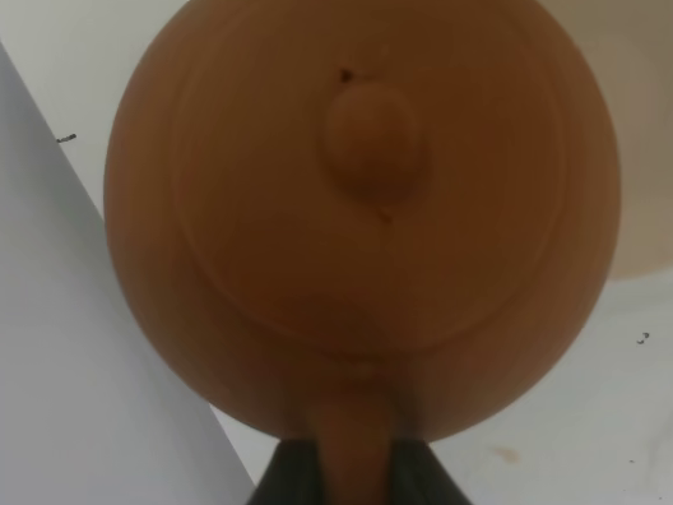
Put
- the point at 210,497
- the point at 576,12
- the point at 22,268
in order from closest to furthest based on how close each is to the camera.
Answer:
1. the point at 576,12
2. the point at 22,268
3. the point at 210,497

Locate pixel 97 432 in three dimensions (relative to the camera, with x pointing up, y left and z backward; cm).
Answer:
(-8.1, 10.8, -35.0)

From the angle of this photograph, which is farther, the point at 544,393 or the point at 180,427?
the point at 180,427

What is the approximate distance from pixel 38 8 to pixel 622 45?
191 millimetres

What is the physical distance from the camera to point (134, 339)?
0.349 metres

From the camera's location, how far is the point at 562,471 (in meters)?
0.293

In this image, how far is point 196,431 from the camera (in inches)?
14.55

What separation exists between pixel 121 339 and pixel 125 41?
0.460ft

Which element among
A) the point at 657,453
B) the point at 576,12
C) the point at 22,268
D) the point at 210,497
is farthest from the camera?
the point at 210,497

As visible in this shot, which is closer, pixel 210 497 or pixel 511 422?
pixel 511 422

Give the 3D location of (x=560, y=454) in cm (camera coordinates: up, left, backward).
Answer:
(-7.5, -8.3, -29.0)

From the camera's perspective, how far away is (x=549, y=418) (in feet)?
0.933

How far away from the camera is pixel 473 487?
0.314 m

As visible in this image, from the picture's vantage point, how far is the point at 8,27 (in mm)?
279

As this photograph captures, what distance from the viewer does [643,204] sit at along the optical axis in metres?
0.216

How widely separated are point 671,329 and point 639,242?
3.7cm

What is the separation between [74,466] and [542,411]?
0.676ft

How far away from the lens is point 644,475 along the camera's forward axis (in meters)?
0.278

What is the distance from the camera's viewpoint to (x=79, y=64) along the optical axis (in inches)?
10.91

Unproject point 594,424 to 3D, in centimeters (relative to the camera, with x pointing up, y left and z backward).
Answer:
(-6.1, -9.2, -27.8)

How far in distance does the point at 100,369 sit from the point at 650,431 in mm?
227

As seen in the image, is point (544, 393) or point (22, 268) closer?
point (544, 393)
